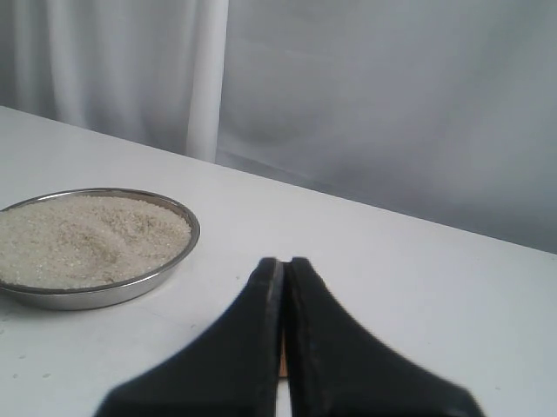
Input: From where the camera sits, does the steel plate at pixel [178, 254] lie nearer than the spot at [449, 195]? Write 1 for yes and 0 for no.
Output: 1
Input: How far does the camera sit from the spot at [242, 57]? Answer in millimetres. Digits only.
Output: 882
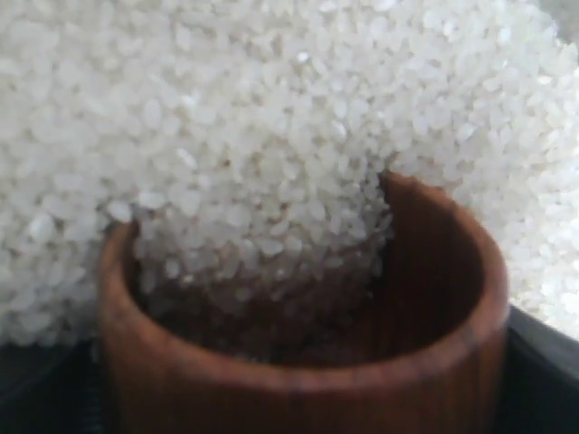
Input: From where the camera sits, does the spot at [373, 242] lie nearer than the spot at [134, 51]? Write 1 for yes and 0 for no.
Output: 0
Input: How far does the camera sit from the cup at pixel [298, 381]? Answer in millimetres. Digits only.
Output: 58
